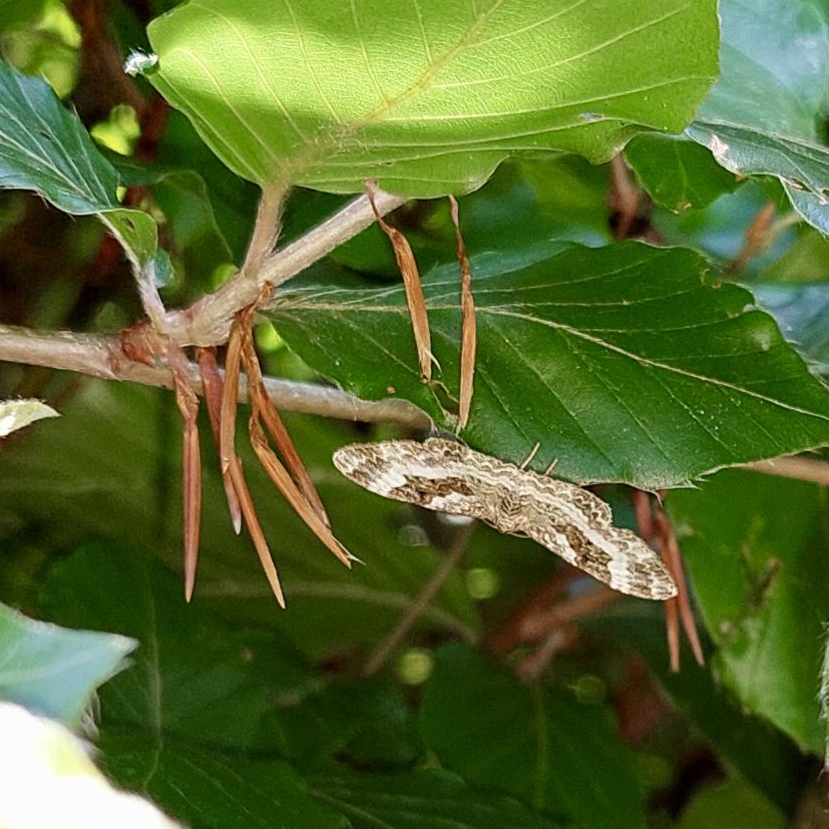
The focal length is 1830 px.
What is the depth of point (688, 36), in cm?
13.0
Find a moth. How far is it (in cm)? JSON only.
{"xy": [510, 506], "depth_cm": 16.7}
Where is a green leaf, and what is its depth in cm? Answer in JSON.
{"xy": [588, 362], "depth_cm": 16.3}
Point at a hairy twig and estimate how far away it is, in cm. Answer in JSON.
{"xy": [84, 356], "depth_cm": 15.3}
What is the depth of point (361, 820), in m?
0.192
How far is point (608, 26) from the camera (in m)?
0.129
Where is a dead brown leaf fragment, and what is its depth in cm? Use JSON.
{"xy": [467, 324], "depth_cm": 16.0}
